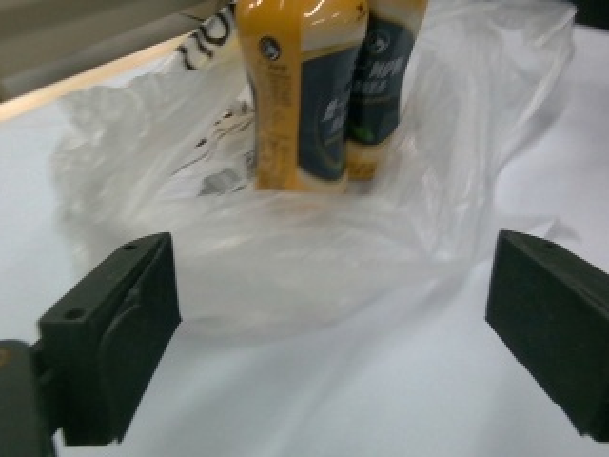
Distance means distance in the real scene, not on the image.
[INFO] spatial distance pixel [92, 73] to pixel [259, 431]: 41.7cm
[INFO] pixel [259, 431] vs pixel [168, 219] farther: pixel [168, 219]
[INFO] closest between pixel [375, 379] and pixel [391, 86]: pixel [375, 379]
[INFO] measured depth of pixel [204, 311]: 21.7cm
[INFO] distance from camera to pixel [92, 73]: 43.4cm
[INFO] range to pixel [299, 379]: 19.3cm
